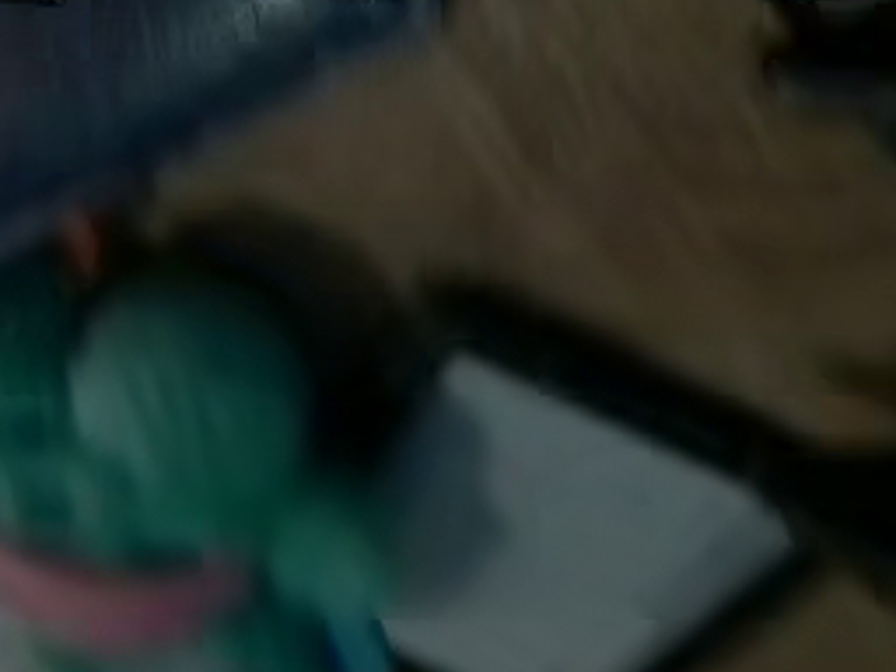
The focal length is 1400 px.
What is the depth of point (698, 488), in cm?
18.7
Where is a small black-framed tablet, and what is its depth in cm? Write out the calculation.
Location: (589, 544)
Endpoints: (381, 470), (748, 627)
Size in the image = sqrt((748 - 381)^2 + (627 - 470)^2) = 399 px
Real size: about 6.0 cm
Depth = focal length * real size / size in the image = 1400 * 6.0 / 399 = 21.1 cm
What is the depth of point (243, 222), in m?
0.190
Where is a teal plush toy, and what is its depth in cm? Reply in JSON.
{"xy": [131, 554], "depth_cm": 19.4}
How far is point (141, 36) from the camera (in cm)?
14.2
